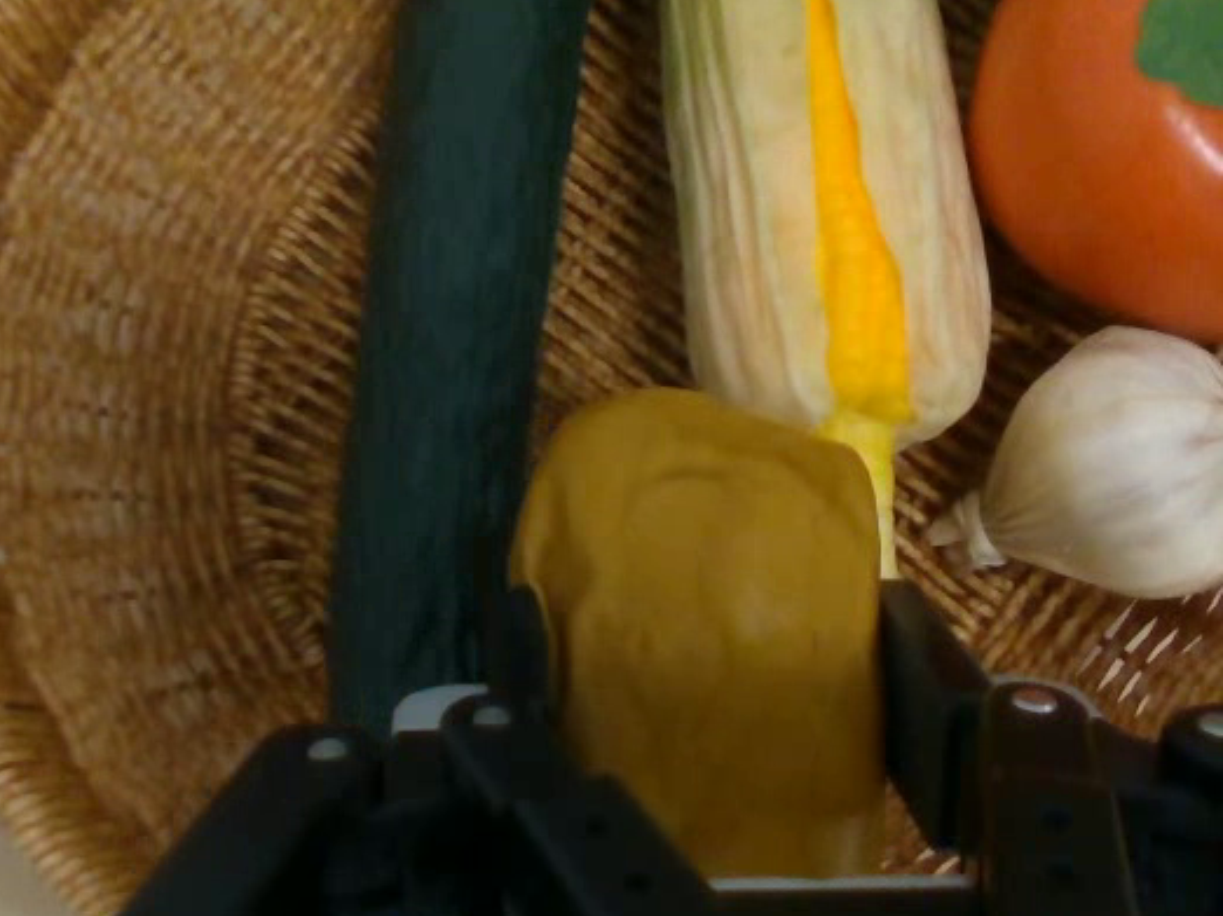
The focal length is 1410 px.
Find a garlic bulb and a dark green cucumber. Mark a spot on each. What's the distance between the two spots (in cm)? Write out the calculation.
Garlic bulb: pixel (1116, 465), depth ~ 24.2 cm
Dark green cucumber: pixel (462, 291), depth ~ 26.3 cm
Gap in the image plane ~ 11.6 cm
Depth gap = 26.3 - 24.2 = 2.1 cm
Distance = sqrt(gap in the image plane**2 + depth gap**2) = sqrt(11.6**2 + 2.1**2) = 11.8 cm
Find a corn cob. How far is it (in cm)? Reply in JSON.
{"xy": [823, 172], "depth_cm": 25.4}
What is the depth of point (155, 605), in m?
0.292
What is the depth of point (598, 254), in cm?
30.7
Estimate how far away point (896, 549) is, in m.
0.288
